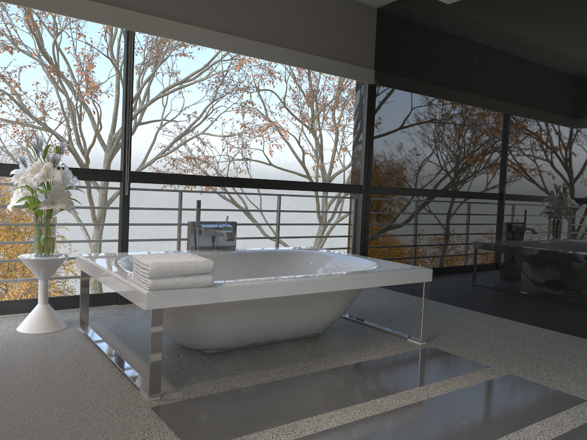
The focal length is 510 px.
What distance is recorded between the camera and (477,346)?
3.39m

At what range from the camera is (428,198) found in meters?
4.90

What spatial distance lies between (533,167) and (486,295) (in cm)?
115

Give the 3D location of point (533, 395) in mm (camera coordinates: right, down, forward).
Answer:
(1217, 917, 2579)

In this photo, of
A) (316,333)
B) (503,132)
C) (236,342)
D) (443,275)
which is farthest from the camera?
(443,275)

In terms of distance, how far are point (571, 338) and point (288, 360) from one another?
7.22ft

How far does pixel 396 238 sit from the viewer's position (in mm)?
5223

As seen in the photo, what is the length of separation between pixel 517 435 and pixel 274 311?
1.40 meters

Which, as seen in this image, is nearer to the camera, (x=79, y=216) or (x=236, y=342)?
(x=236, y=342)

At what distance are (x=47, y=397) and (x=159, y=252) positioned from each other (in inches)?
56.2

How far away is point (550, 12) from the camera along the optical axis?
395 centimetres

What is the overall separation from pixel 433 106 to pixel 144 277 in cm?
349

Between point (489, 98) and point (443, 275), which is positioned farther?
point (443, 275)

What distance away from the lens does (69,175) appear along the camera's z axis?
3388 millimetres

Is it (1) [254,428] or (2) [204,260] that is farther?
(2) [204,260]

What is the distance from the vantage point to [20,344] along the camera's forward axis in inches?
118

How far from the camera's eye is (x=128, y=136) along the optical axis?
4.05 m

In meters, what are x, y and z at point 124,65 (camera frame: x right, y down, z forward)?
(-2.47, -2.19, 7.42)

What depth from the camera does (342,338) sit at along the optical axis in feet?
11.3

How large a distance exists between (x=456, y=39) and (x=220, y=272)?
119 inches

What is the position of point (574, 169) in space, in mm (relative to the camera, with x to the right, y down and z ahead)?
(2096, -340, 3790)

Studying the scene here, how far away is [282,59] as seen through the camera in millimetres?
4813

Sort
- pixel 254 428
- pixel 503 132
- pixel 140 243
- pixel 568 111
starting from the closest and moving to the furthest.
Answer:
pixel 254 428 < pixel 568 111 < pixel 503 132 < pixel 140 243
